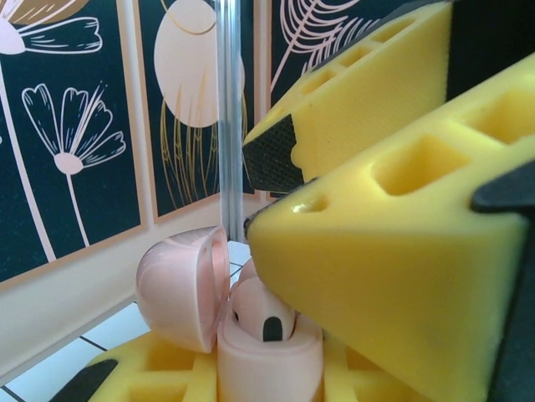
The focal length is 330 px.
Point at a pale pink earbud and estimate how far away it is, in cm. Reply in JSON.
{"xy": [264, 312], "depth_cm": 6.1}
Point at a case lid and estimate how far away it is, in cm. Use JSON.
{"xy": [180, 289], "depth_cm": 6.1}
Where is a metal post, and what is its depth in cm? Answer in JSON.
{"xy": [228, 117], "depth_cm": 77.6}
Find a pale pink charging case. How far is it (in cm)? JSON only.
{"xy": [269, 362], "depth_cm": 5.4}
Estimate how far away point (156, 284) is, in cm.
6.2
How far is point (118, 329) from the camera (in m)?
0.502
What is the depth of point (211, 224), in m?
0.815
